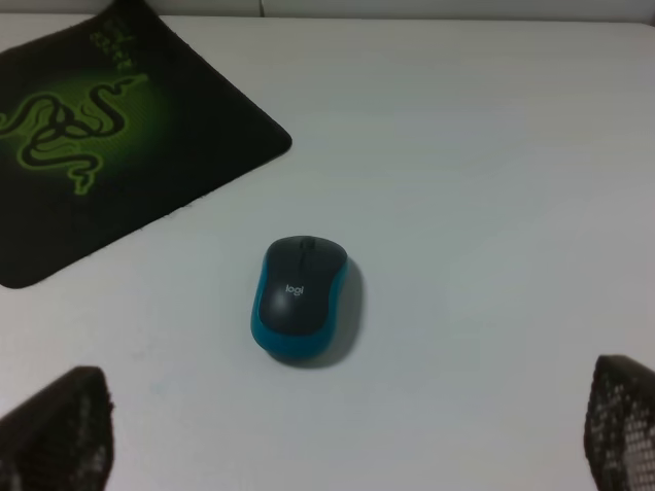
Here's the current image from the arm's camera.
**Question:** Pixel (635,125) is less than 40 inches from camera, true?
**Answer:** Yes

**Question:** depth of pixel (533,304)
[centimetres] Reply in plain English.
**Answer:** The camera sees pixel (533,304) at a depth of 43.2 centimetres.

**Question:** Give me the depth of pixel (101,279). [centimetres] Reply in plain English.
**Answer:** In camera coordinates, pixel (101,279) has a depth of 44.5 centimetres.

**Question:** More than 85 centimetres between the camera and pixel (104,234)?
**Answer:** No

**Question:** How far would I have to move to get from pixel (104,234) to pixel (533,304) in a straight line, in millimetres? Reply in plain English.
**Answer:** The real-world distance between pixel (104,234) and pixel (533,304) is approximately 313 millimetres.

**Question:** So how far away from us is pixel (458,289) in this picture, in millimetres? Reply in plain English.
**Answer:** Pixel (458,289) lies at roughly 439 millimetres from the camera.

